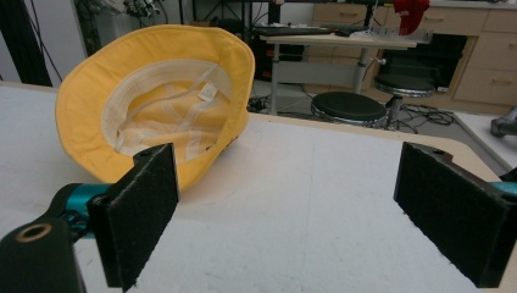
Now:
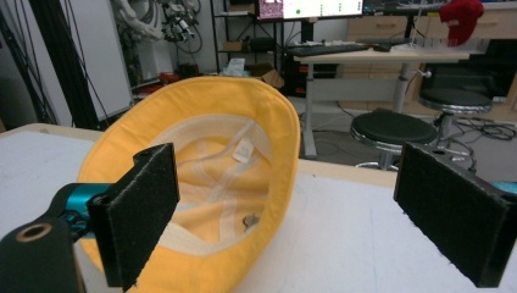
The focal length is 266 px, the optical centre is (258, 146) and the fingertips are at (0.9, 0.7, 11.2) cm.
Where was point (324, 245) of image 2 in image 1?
[273, 164]
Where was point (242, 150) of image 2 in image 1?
[206, 92]
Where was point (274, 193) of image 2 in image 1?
[230, 122]
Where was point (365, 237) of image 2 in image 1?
[307, 159]
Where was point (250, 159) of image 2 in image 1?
[214, 99]
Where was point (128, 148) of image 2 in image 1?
[102, 81]
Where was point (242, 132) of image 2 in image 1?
[206, 74]
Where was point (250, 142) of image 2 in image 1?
[214, 85]
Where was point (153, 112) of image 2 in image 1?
[124, 52]
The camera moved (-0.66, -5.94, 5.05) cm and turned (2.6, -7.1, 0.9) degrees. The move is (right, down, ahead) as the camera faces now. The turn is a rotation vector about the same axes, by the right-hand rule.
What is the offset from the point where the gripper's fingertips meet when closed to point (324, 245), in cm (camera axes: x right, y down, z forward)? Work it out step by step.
Same point in image 1: (273, 164)
Lens distortion: small
Without the rotation = (273, 164) rotated by (-2.6, 7.1, -0.9) degrees = (307, 176)
Shift in y = 176 - 245 = -69 px
Pixels from centre = 176 - 146 = 30 px
Depth = (focal length · move down - pixels from centre · move ahead) / shift = (266 · (-5.94) - 30 · 5.05) / (-69) = (-1580.04 - 151.5) / (-69) = -1731.54 / (-69) = 25.1 cm
Right of the camera ≈ 6.3 cm
Down from the camera ≈ 9.5 cm
Offset = (right, down, depth) - fingertips = (6.3, 9.5, 25.1) - (0.9, 0.7, 11.2) = (5.4, 8.8, 13.9) cm
Is that point where the fingertips would close? no
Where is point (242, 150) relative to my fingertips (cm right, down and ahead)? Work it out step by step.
Same point in image 1: (206, 92)
Lens distortion: small
Without the rotation = (206, 92) rotated by (-2.6, 7.1, -0.9) degrees = (239, 106)
Shift in y = 106 - 150 = -44 px
Pixels from centre = 106 - 146 = -40 px
Depth = (focal length · move down - pixels from centre · move ahead) / shift = (266 · (-5.94) - (-40) · 5.05) / (-44) = (-1580.04 - (-202)) / (-44) = -1378.04 / (-44) = 31.3 cm
Right of the camera = (x - centre x) · depth / focal length = (242 - 258) · 31.3 / 266 = -1.9 cm
Down from the camera = (y - centre y) · depth / focal length = (150 - 146) · 31.3 / 266 = 0.5 cm
Offset = (right, down, depth) - fingertips = (-1.9, 0.5, 31.3) - (0.9, 0.7, 11.2) = (-2.8, -0.2, 20.1) cm
Is that point where the fingertips would close? no
